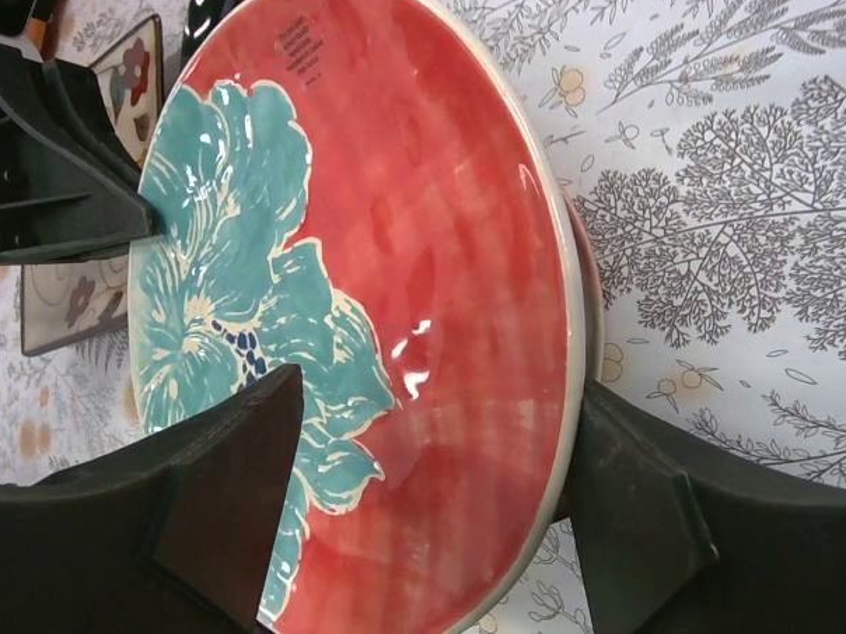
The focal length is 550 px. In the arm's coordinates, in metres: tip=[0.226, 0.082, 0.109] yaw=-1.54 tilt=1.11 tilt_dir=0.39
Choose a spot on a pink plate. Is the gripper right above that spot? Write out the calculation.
Pink plate: at (353, 192)
Where the gripper would land: (439, 374)
Offset right in the picture ≈ -0.031 m
Offset up in the picture ≈ 0.058 m
Picture right, in the arm's axes = (cos(yaw), sin(yaw)) = (cos(-1.54), sin(-1.54)) = (0.031, -1.000)
Picture up, in the arm's axes = (-sin(yaw), cos(yaw)) = (1.000, 0.031)
Move = offset right * picture right + offset up * picture up = -0.031 * (0.031, -1.000) + 0.058 * (1.000, 0.031) = (0.057, 0.033) m
New position = tip + move = (0.226, 0.082) + (0.057, 0.033) = (0.283, 0.115) m
Distance to move = sqrt(0.057^2 + 0.033^2) = 0.066 m
Lined up (within 0.02 m)? 0.066 >= 0.02, so no
